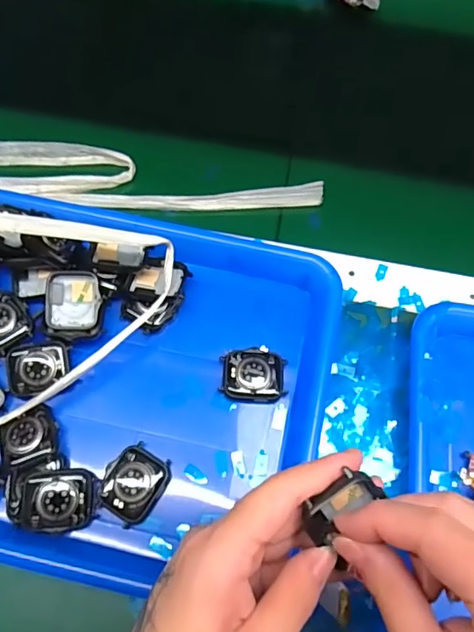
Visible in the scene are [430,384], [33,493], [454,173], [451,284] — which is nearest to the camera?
[33,493]

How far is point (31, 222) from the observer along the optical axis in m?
0.345

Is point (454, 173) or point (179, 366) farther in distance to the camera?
point (454, 173)

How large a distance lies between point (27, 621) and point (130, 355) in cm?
19.5

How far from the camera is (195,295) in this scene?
393 mm

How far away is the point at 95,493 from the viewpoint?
330mm

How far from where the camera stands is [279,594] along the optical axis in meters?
0.212

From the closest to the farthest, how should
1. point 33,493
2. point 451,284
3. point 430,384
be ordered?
1. point 33,493
2. point 430,384
3. point 451,284

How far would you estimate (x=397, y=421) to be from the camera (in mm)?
363

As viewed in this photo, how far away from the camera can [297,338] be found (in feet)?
1.258

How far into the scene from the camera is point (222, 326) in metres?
0.390

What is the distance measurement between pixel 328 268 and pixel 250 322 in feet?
0.238

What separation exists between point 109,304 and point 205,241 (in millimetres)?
89

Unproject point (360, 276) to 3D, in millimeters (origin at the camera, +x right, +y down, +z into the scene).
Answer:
(101, -32, 409)

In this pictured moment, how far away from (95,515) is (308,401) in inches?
6.34

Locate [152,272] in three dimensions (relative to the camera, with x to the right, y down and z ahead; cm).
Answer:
(-6.4, -3.3, 37.9)

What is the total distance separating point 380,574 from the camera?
8.23 inches

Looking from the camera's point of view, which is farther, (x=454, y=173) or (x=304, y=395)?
(x=454, y=173)

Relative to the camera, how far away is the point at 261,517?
8.25 inches

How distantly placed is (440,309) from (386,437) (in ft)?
0.331

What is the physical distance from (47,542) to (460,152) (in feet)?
3.108

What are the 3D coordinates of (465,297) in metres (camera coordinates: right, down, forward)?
(0.184, -0.015, 0.405)
